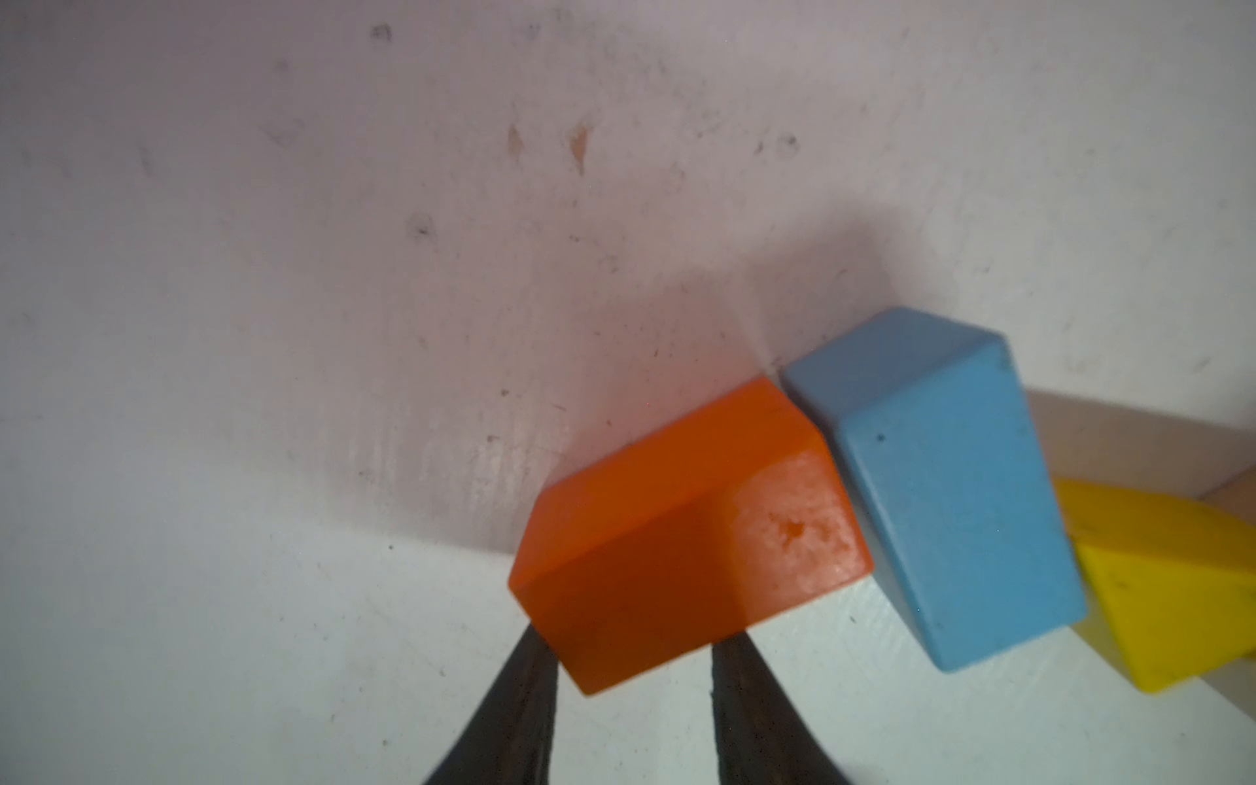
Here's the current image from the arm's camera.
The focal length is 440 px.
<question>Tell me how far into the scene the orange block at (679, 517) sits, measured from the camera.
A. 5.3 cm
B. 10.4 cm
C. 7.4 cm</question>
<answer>C</answer>
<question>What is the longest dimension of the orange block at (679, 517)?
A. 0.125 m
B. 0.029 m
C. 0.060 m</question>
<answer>C</answer>
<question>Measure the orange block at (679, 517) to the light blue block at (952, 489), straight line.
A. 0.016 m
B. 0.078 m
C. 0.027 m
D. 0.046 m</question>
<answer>D</answer>
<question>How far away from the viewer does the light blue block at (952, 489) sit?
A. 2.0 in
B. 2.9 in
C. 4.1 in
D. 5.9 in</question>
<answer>B</answer>
